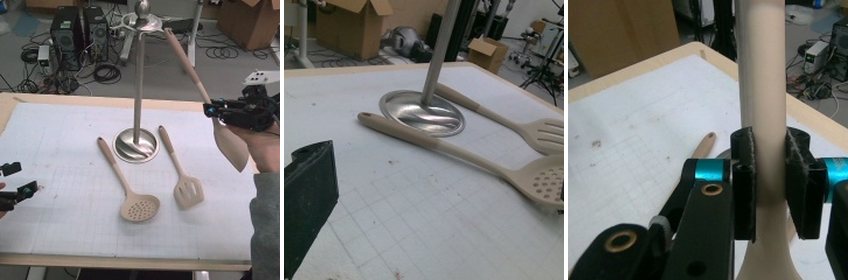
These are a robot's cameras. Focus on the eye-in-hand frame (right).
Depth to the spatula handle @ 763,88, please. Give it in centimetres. About 9.3 cm.
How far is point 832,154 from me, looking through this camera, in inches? About 16.7 in.
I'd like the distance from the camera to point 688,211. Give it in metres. About 0.062 m.
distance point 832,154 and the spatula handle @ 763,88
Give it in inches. About 15.3 in.
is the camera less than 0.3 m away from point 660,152 Nope.
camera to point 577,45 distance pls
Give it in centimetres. About 181.9 cm.
